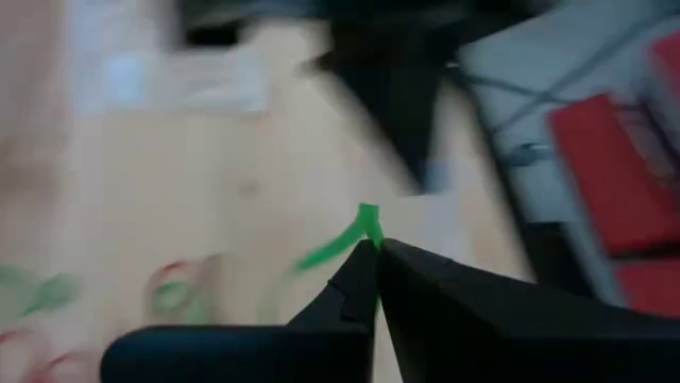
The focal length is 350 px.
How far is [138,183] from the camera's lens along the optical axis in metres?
0.266

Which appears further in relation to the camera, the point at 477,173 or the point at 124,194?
the point at 477,173

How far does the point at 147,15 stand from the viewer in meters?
0.334

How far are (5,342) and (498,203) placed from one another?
0.471 meters

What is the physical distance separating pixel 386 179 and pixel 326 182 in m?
0.073

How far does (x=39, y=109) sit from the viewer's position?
10.15 inches

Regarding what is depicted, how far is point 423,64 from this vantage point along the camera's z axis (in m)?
0.149

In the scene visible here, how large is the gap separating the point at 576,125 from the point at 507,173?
39.03 inches

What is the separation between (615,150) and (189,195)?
1318mm

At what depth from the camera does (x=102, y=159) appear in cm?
26.2

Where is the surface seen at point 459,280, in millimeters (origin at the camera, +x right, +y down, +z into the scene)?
(23, 17, 67)

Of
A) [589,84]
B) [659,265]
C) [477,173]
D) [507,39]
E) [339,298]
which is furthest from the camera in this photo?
[507,39]

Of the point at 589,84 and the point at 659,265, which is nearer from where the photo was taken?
the point at 659,265

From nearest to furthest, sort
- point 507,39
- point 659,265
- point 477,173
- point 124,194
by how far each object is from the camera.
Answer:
point 124,194 → point 477,173 → point 659,265 → point 507,39

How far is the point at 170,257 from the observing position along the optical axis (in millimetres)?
254

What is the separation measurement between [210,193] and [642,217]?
1.258 metres

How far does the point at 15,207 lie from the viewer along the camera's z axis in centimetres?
22.6

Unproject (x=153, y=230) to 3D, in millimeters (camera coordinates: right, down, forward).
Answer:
(-141, 28, 256)

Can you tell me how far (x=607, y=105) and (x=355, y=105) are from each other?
135.8 cm

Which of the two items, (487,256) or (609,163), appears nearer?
(487,256)

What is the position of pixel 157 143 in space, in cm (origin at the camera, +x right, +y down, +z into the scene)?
(-15.4, -4.2, 28.6)

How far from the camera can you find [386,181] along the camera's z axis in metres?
0.377

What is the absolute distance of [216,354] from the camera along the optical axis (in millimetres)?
37
